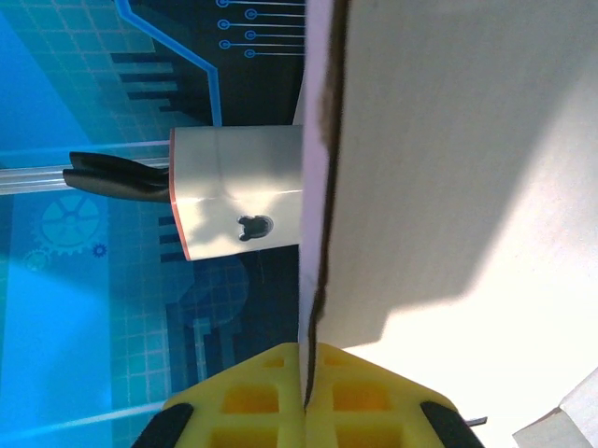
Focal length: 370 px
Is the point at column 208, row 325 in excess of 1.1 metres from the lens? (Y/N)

N

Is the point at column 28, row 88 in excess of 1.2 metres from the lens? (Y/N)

N

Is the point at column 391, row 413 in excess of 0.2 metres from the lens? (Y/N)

N

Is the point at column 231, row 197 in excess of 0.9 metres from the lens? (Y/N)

N

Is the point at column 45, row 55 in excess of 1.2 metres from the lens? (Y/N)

N

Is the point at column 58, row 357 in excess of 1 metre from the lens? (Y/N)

N

